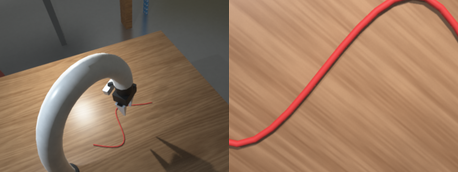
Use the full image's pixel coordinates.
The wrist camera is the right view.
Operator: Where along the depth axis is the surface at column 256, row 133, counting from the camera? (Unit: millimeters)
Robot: 248 mm
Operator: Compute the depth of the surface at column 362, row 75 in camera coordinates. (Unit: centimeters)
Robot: 23.4 cm
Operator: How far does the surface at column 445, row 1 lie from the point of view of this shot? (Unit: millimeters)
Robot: 220 mm
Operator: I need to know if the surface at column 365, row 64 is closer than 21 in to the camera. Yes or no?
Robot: yes
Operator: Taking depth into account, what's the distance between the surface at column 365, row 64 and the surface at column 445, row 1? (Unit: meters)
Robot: 0.074 m
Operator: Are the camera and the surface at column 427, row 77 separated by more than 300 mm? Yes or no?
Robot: no
